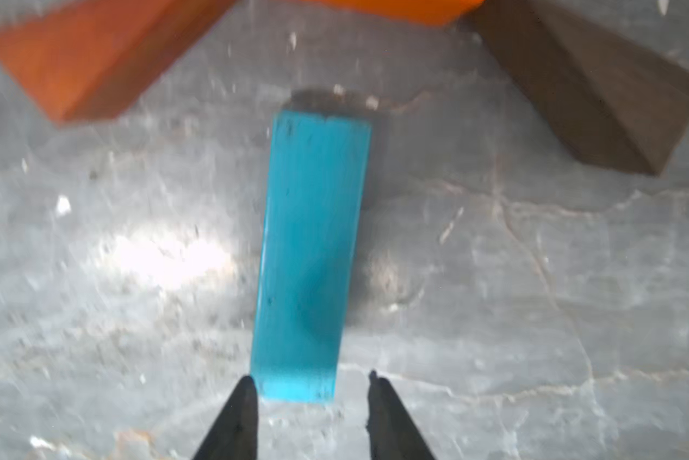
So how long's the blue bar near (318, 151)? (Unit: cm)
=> ~8.7 cm.
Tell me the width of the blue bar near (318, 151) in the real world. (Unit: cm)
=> ~2.8 cm.
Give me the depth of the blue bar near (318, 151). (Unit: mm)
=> ~108 mm.
